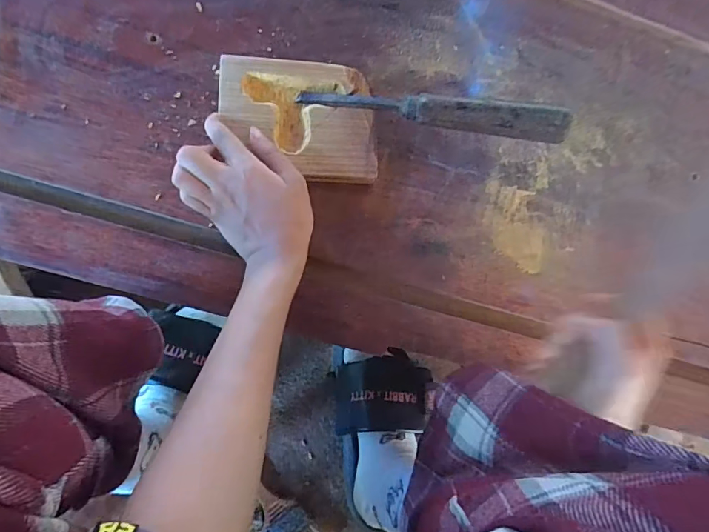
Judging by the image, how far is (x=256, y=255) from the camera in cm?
35.7

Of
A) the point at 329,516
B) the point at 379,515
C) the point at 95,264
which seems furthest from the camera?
the point at 329,516

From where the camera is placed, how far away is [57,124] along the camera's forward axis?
0.368 m

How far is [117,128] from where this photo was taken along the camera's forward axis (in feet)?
1.236

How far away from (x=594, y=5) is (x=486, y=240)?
0.302 meters

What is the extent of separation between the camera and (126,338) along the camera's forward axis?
0.312 m

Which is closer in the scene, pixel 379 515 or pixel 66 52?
pixel 66 52

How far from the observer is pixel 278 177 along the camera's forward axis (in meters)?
0.348

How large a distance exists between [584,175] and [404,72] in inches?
8.56

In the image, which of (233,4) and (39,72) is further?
(233,4)

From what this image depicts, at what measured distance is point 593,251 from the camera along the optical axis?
0.439 m

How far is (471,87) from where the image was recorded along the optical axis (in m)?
0.442

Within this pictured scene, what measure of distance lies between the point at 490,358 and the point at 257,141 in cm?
30.2

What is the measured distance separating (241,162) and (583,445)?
0.997 ft

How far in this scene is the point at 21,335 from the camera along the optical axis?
22.0cm

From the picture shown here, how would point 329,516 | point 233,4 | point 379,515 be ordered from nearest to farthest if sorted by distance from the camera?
1. point 233,4
2. point 379,515
3. point 329,516

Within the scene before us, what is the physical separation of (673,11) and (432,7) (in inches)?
12.26

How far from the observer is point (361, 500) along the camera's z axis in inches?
19.79

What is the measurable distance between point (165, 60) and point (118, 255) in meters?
0.187

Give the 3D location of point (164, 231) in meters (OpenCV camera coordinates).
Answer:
(-0.173, -0.031, 0.381)

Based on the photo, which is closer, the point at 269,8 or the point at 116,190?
the point at 116,190

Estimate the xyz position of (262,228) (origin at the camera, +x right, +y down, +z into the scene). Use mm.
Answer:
(-76, -31, 347)

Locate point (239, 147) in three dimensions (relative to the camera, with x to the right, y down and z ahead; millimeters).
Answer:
(-94, -96, 343)
